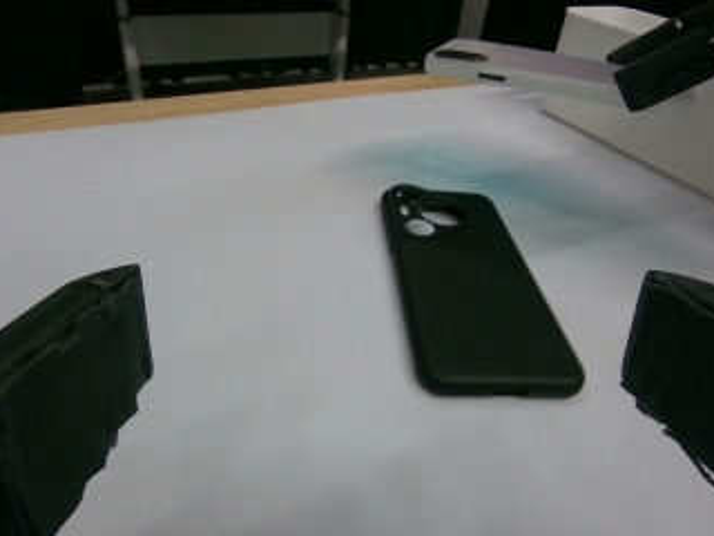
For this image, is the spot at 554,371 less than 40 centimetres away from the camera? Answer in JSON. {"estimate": true}
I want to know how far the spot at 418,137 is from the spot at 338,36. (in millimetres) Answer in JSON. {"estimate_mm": 1552}
